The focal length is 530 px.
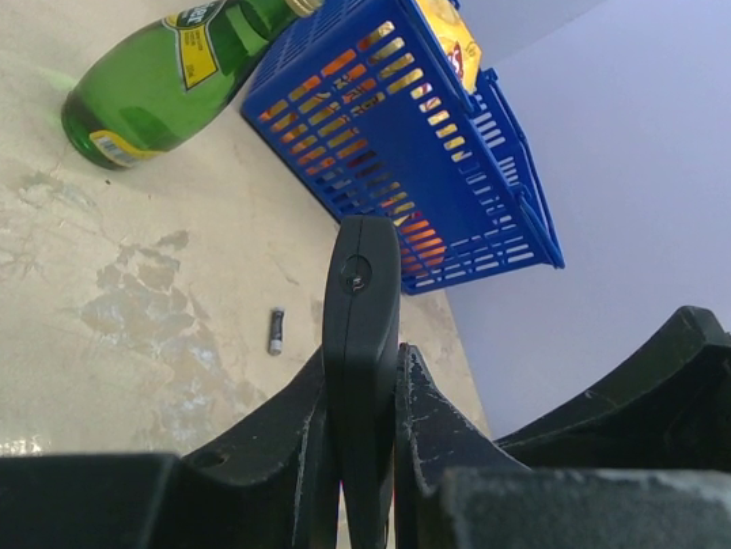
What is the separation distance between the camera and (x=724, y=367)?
6.40 inches

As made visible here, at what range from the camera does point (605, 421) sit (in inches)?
7.09

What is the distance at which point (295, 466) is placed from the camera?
7.3cm

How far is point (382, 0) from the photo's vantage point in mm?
428

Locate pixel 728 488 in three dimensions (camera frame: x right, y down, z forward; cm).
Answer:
(2.3, 1.3, 3.1)

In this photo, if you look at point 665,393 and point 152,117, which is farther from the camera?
point 152,117

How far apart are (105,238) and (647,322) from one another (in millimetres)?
693

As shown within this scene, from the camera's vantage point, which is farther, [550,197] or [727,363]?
[550,197]

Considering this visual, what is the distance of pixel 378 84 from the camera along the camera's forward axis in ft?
1.597

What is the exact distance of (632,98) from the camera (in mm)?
788

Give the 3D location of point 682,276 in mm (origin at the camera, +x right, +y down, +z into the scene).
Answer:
(448, 3, 717)

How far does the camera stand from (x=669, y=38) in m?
0.773

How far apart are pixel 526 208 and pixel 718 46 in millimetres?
472

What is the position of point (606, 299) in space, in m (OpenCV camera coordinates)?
(0.359, 0.037, 0.766)

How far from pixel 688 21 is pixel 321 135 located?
2.064 ft

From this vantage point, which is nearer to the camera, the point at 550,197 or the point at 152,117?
the point at 152,117

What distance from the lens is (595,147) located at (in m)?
0.807

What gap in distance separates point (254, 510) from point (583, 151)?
2.864 feet

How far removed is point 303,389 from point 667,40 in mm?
905

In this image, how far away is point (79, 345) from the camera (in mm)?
305

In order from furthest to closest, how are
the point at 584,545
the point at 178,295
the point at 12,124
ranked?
the point at 178,295 → the point at 12,124 → the point at 584,545

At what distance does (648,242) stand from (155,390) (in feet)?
2.269

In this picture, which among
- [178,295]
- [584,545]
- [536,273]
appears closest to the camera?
[584,545]
